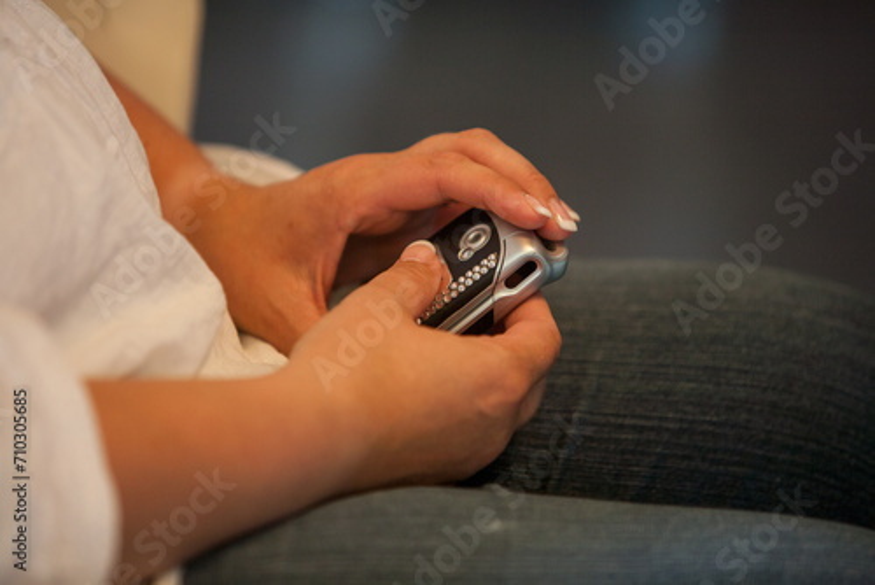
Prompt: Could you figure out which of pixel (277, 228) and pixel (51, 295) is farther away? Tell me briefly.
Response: It would be pixel (277, 228).

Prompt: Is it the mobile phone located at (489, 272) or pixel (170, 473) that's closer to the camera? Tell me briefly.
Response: Looks like pixel (170, 473).

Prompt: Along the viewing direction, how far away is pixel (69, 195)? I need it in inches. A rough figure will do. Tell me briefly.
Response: Maybe 15 inches.

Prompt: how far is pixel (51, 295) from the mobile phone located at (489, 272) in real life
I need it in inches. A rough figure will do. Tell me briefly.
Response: They're about 8 inches apart.

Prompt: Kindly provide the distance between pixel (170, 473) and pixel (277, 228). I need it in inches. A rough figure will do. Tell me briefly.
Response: Estimated: 8 inches.

